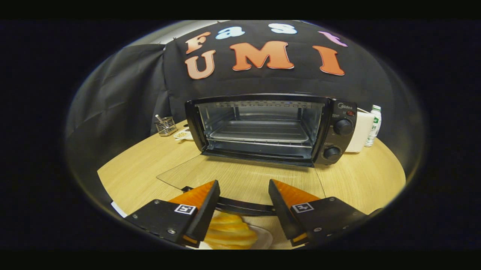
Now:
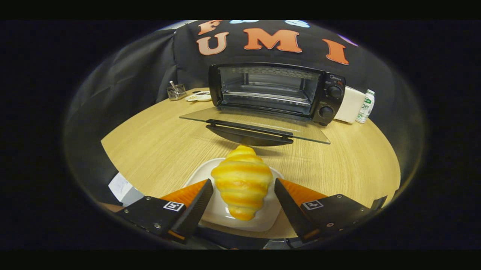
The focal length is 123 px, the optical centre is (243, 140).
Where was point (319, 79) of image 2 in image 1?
[323, 111]
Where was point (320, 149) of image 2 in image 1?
hidden
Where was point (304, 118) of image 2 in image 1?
[305, 163]
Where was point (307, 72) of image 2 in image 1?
[306, 102]
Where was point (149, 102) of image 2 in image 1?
[144, 133]
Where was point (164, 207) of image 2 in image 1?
on the gripper
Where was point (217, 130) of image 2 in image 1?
hidden
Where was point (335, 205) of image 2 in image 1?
on the gripper
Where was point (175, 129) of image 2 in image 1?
[159, 177]
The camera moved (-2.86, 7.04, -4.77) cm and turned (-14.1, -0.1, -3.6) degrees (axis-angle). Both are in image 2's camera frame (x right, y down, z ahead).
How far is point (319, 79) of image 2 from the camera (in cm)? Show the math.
Match in image 1: (323, 111)
Lens distortion: too large to triangulate
Depth by eye ≈ 19.9 cm
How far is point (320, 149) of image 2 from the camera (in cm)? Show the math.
Match in image 1: hidden, so can't triangulate
Depth by eye ≈ 22.3 cm
